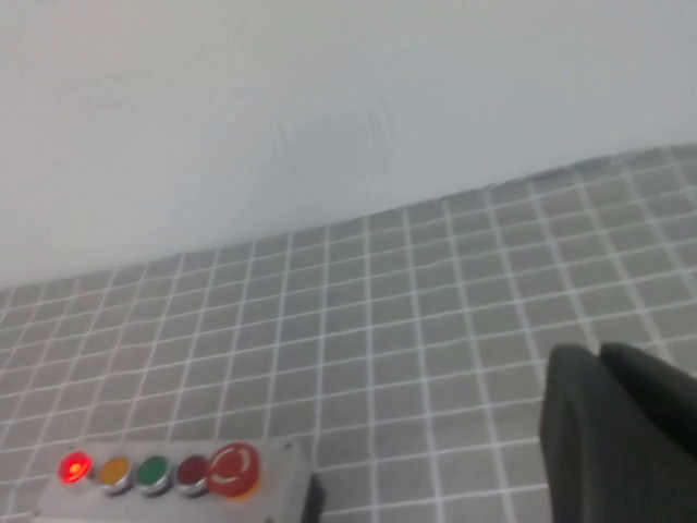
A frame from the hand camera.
> If I'm looking through this camera, how far away is point column 319, row 404, in centimetres? Return JSON.
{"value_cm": 57.6}
> How much farther from the viewer is the mushroom stop button near column 233, row 466 than point column 684, row 459, in centimetres? Return JSON.
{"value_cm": 37.6}
> Depth estimate for point column 297, row 368, please. Give it in centimetres. Return JSON.
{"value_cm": 61.8}
> From the camera, how far is point column 598, row 339, in centimetres? Return JSON.
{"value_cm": 55.2}
> In the actual world, the mushroom stop button near column 233, row 466 is how far from point column 297, row 368, in centimetres? Return JSON.
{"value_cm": 18.3}
